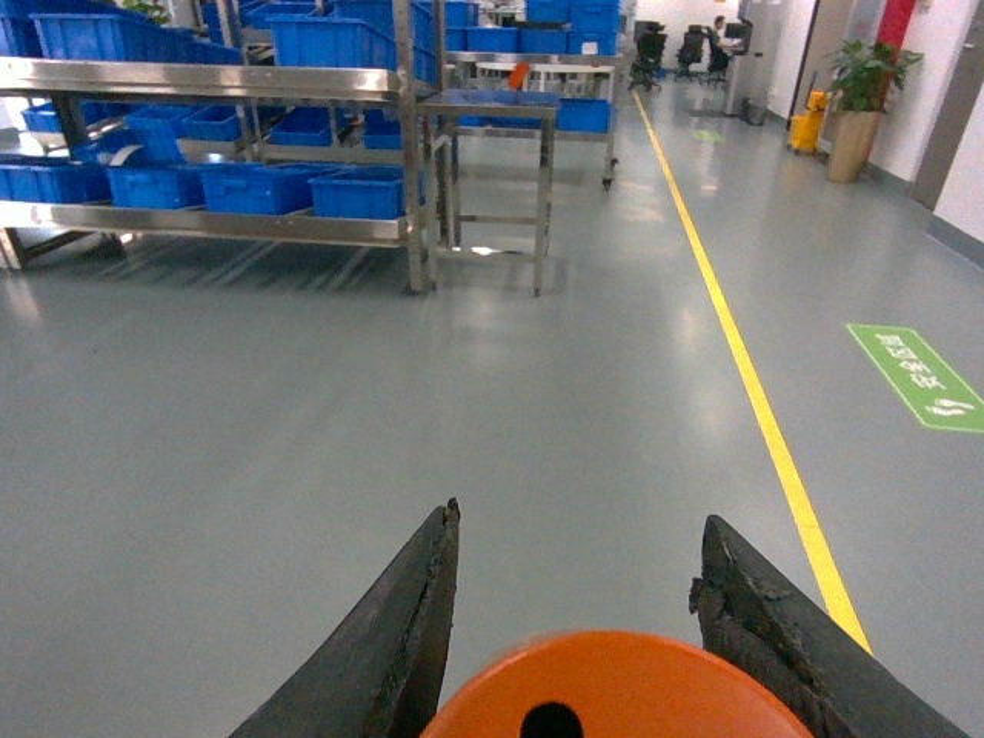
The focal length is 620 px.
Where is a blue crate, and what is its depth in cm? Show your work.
Position in the image: (159, 188)
Edges: (154, 167), (155, 208)
Apparent size = √((155 - 154)² + (208 - 167)²) = 41 px
Physical size ≈ 16.8 cm
Depth = focal length · physical size / apparent size = 620 · 16.8 / 41 = 254.0 cm
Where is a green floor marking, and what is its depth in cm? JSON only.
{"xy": [944, 403], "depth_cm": 204.2}
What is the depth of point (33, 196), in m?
2.582
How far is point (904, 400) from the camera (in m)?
2.057
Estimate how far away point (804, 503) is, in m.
1.600
